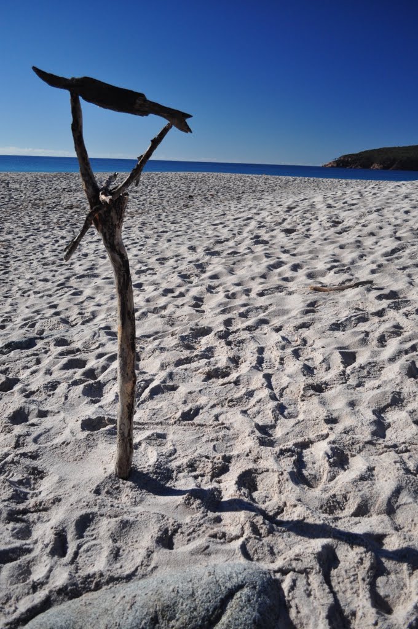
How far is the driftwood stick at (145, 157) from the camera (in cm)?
212.5
